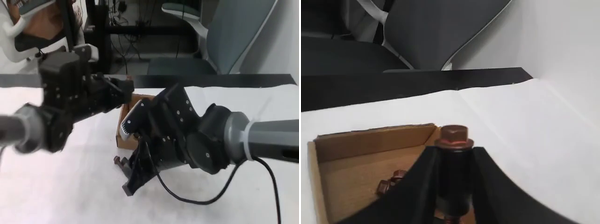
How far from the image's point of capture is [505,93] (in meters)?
0.652

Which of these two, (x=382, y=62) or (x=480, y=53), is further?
(x=382, y=62)

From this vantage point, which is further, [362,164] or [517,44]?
[517,44]

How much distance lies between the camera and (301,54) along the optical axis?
35.96 inches

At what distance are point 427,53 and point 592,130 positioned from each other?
24.35 inches

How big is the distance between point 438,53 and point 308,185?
0.676 m

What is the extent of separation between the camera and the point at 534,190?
0.404m

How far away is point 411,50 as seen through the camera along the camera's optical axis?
973 mm

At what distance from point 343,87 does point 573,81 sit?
62.9 cm

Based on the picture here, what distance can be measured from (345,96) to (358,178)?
16.3cm

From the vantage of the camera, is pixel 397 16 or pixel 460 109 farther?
pixel 397 16

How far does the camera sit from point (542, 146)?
0.521m

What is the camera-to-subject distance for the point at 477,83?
0.636 m

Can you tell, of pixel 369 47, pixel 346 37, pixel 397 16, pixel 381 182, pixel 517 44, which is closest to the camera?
pixel 381 182

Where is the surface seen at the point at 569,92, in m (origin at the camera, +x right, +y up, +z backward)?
(0.362, 0.028, -0.710)

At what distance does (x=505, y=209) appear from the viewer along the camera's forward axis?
6.5cm

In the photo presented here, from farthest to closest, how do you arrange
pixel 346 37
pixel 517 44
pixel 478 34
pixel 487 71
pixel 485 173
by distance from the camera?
pixel 346 37 > pixel 478 34 > pixel 517 44 > pixel 487 71 > pixel 485 173

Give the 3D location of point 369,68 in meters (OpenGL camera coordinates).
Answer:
(-0.359, 0.145, -1.016)

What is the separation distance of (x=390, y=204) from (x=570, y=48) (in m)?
0.750

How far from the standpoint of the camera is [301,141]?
0.977 ft

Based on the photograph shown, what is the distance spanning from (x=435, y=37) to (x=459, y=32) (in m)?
0.109

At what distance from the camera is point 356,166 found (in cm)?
30.1

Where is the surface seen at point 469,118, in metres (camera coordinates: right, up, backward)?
(0.039, -0.036, -0.488)
